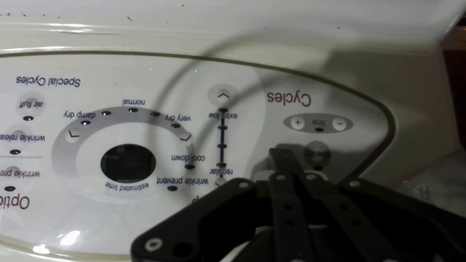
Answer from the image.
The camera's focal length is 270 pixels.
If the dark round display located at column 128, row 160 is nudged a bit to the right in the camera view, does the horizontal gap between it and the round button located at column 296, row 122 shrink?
yes
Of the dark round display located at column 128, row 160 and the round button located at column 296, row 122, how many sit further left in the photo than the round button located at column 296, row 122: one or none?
one
